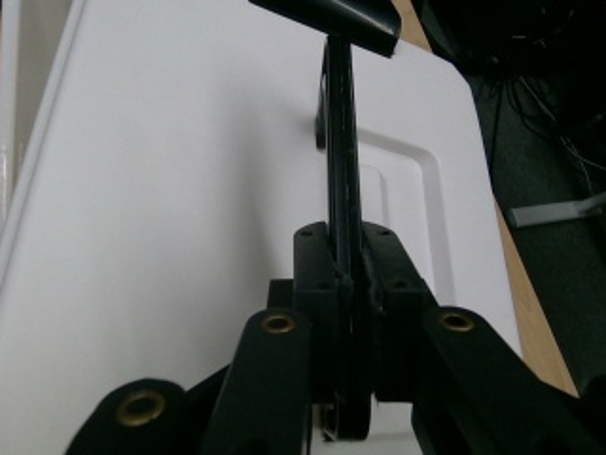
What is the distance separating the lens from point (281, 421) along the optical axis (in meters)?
0.050

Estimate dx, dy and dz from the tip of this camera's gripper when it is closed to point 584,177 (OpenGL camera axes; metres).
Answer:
(1.101, 0.205, -1.493)

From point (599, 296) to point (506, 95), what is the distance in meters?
0.813

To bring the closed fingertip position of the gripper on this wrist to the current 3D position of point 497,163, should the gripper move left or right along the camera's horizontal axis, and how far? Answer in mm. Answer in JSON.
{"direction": "right", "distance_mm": 676}

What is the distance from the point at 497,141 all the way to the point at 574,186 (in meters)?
0.383

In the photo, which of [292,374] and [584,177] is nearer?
[292,374]

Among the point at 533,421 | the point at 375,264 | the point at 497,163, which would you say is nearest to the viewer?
the point at 533,421

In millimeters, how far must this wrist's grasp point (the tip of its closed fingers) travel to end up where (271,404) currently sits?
63

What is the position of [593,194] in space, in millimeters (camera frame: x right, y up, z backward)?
(1126, 128, -1574)

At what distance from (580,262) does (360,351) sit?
5.472ft

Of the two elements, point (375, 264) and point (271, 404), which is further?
point (375, 264)

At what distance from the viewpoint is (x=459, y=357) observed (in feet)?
0.201

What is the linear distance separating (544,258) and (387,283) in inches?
60.03

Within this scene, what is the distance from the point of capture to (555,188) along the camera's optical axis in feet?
4.980

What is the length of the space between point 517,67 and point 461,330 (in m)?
1.833

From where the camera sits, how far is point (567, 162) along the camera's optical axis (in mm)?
1603

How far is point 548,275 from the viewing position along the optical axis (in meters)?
1.353

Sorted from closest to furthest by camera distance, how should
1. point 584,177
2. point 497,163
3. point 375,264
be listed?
point 375,264
point 497,163
point 584,177

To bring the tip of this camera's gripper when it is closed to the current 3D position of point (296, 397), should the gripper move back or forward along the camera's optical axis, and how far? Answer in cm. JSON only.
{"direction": "back", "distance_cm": 5.8}

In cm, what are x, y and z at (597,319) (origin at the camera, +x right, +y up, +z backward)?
(99.7, -31.1, -137.6)

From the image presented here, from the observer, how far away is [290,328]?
0.226ft

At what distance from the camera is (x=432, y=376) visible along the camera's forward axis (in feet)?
0.217

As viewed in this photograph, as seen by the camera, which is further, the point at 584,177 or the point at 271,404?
the point at 584,177

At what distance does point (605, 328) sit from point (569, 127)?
76.5cm

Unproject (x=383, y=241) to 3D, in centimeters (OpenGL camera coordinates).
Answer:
(1.9, -0.3, -9.5)

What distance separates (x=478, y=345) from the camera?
2.51 inches

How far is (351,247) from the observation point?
9.5 centimetres
